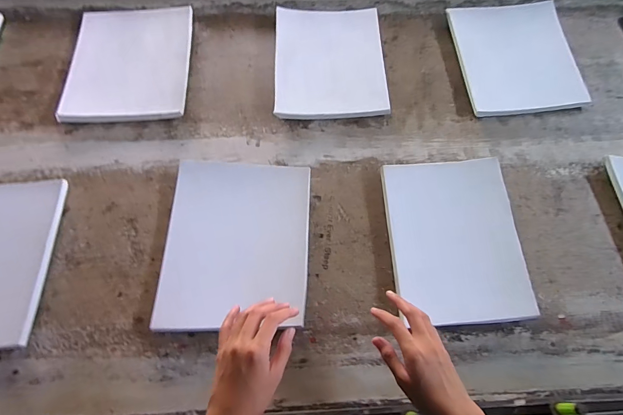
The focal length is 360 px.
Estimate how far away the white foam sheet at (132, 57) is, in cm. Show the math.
Edge pixels: (69, 67), (189, 67)
Real size ≈ 22.9 cm
Size in the image = 189 - 69 = 120 px
Distance = focal length · real size / size in the image = 360 · 22.9 / 120 = 68.7 cm
